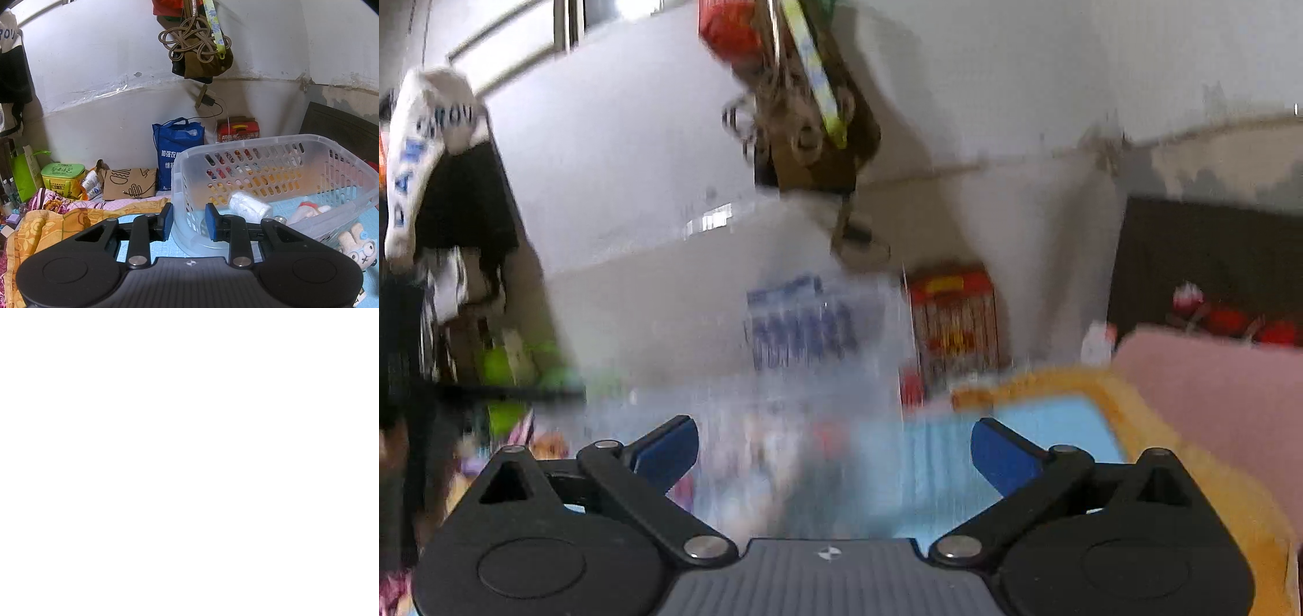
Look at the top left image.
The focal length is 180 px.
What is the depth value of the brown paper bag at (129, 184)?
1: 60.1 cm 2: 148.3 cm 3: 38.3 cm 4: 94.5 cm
4: 94.5 cm
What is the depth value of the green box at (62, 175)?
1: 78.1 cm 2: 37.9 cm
1: 78.1 cm
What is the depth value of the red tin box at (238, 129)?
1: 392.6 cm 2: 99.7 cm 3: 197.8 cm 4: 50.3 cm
2: 99.7 cm
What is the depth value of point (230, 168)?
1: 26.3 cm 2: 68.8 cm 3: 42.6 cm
1: 26.3 cm
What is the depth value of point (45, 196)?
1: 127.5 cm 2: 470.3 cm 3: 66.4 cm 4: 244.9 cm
3: 66.4 cm
